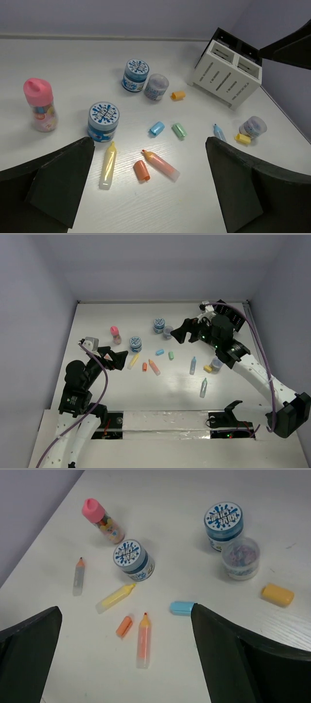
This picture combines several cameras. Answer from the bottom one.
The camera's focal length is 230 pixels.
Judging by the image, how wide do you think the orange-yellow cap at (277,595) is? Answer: 0.028 meters, roughly.
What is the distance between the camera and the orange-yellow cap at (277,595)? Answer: I'd say 0.351 meters.
